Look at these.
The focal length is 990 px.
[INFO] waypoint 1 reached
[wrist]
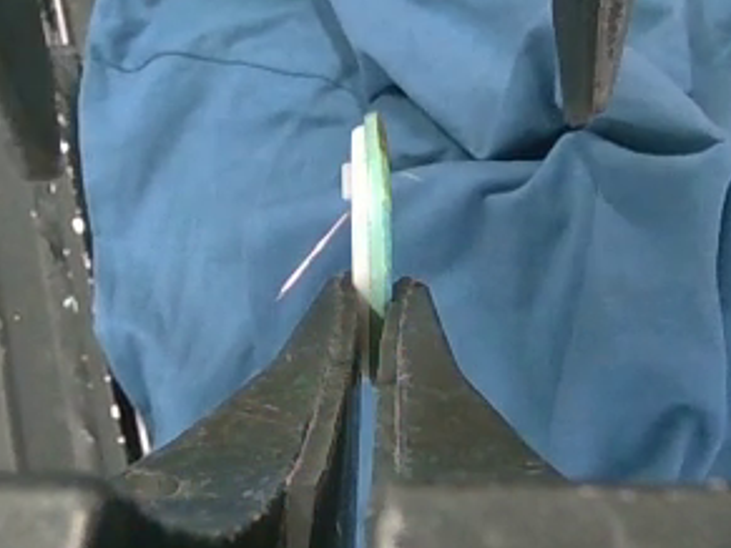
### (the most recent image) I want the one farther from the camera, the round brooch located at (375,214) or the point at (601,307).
the point at (601,307)

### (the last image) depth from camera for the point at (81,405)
about 0.387 m

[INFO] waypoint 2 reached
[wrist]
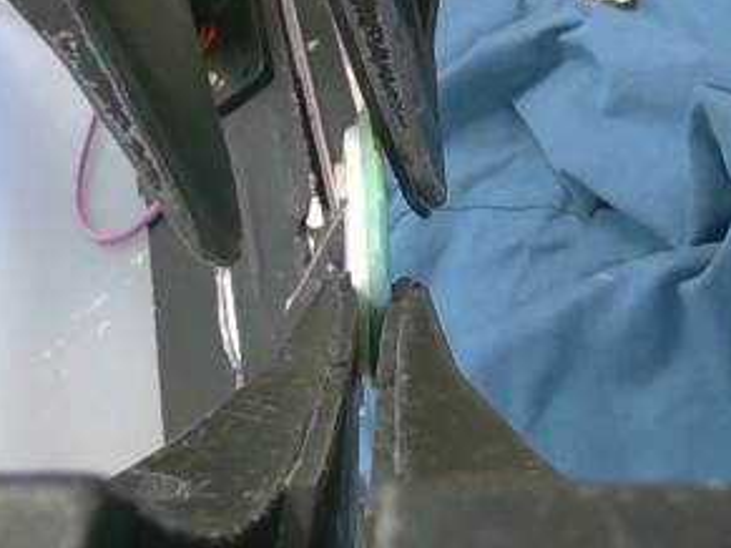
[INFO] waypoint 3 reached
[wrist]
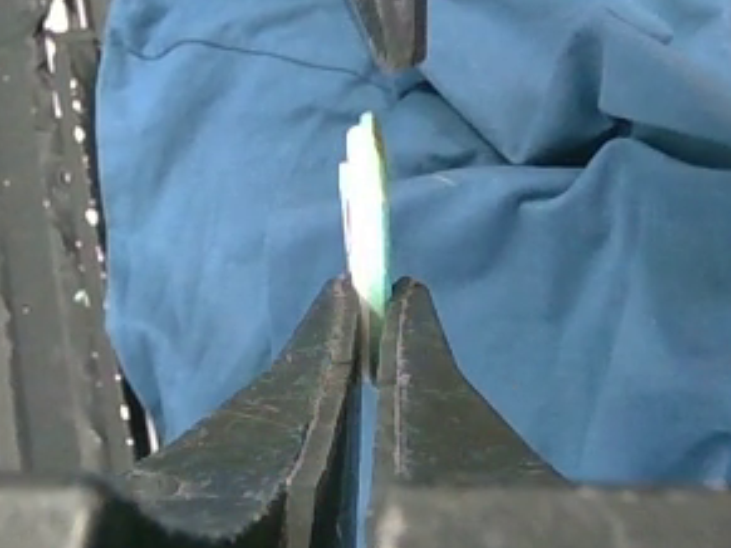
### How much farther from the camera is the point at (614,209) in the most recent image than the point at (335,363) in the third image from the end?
0.169 m

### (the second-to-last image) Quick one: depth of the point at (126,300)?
about 0.576 m

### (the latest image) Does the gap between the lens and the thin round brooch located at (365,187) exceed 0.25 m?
no

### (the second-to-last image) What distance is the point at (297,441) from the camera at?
about 0.088 m

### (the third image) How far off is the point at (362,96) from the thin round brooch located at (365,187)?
about 0.242 m

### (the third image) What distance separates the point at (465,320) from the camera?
about 0.313 m

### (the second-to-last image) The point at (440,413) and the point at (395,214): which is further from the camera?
the point at (395,214)

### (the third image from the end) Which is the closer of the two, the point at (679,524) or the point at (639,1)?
the point at (679,524)

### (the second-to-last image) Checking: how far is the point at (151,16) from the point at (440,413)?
about 0.092 m

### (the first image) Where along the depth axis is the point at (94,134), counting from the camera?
about 0.414 m

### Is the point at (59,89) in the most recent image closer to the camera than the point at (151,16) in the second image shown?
no

